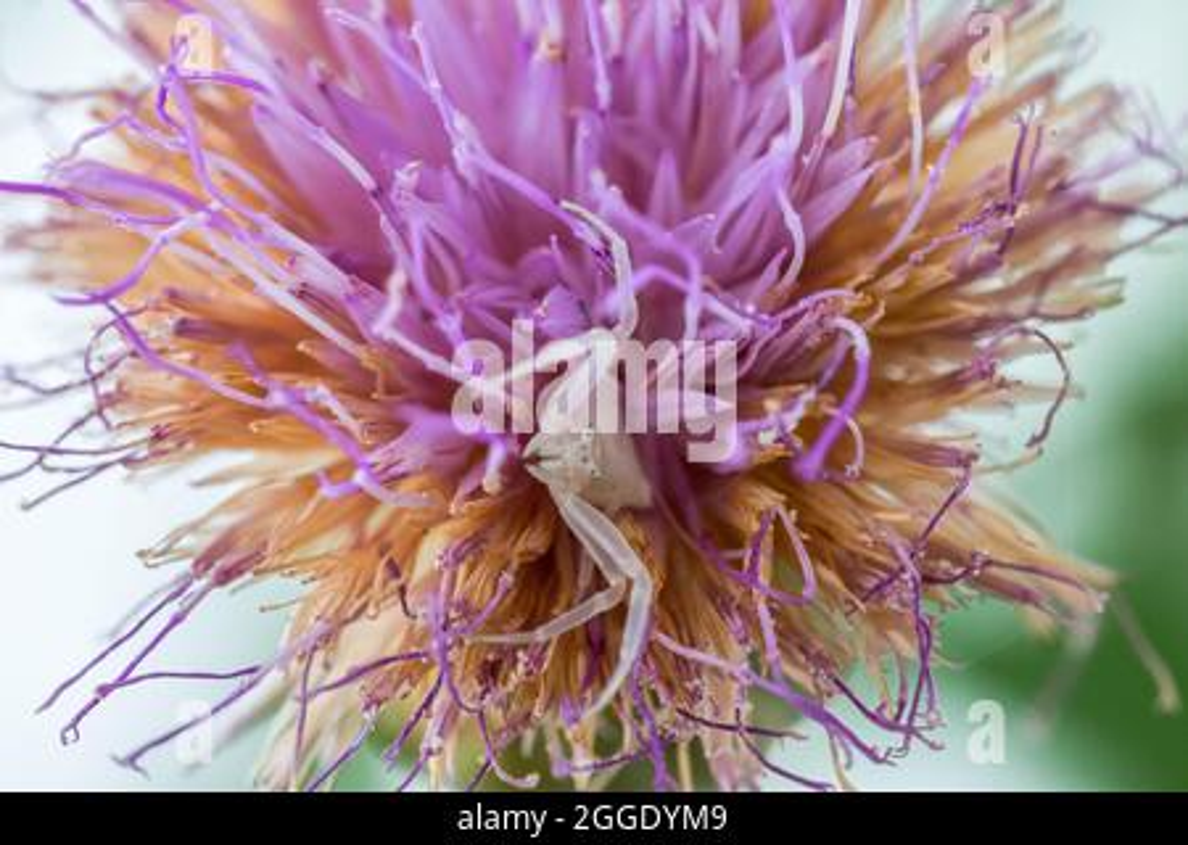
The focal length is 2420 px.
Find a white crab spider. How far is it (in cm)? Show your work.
Location: (592, 473)
Edges: (582, 209), (597, 711)
Size in pixels = √((597 - 582)² + (711 - 209)²) = 502 px
Actual size ≈ 1.8 cm
Distance from the camera = focal length × actual size / size in pixels = 2420 × 1.8 / 502 = 8.7 cm
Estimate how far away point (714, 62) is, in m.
0.089
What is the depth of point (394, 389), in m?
0.089
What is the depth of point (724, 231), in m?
0.089
